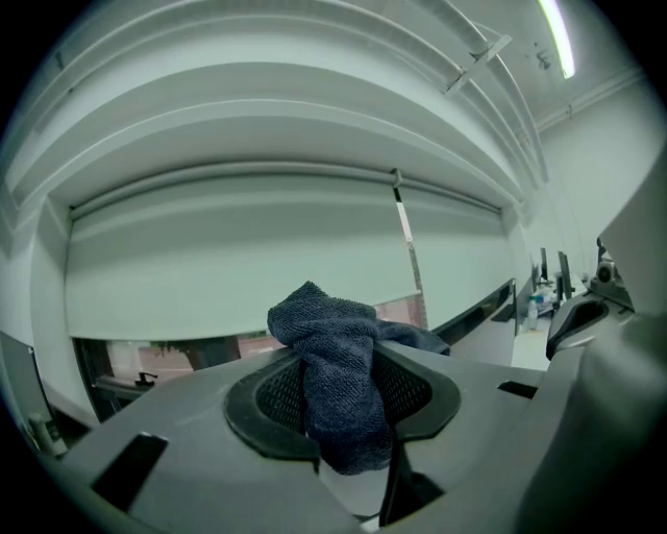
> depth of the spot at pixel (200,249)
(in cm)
The spot at pixel (200,249) has a depth from the camera of 41.9 cm.
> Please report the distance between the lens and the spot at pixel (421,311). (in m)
The distance between the lens and the spot at pixel (421,311) is 0.695 m.
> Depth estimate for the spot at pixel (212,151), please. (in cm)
The spot at pixel (212,151) sits 39.7 cm from the camera.
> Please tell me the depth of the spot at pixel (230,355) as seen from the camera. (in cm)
The spot at pixel (230,355) appears at a camera distance of 43.1 cm.
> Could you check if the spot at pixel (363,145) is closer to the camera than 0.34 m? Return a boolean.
False
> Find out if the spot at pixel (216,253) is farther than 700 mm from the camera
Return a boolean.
False
